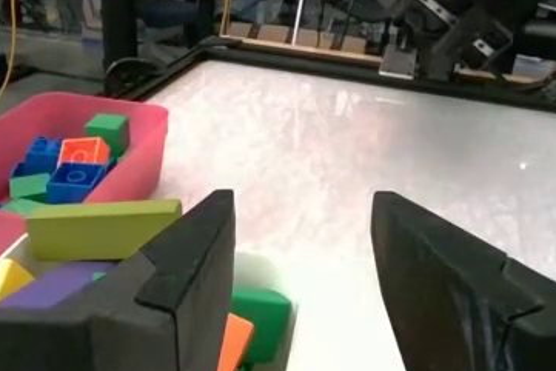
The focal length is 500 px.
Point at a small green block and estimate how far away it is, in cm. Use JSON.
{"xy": [261, 305], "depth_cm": 22.8}
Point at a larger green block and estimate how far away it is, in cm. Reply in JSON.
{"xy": [107, 127], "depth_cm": 43.2}
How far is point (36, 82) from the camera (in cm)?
285.9
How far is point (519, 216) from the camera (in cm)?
40.8
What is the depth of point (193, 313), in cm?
6.8
